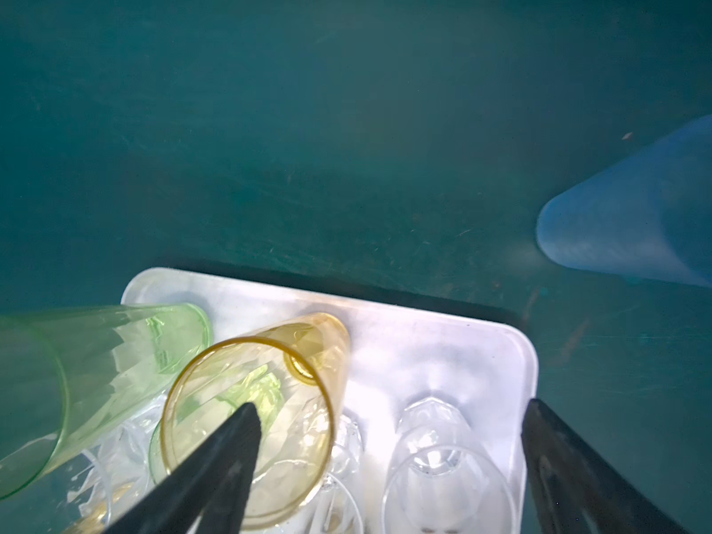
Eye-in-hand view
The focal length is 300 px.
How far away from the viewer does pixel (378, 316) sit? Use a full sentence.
From the viewpoint of this photo, pixel (378, 316) is 11 in away.
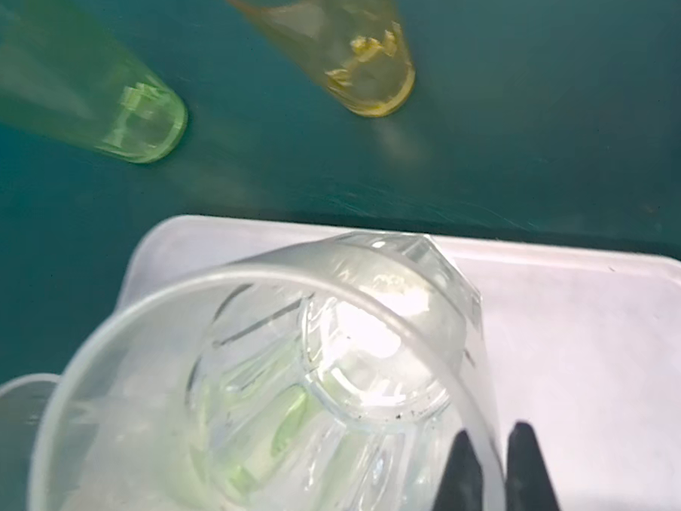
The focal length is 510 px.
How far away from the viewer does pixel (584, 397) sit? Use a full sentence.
From the viewpoint of this photo, pixel (584, 397) is 11 in away.
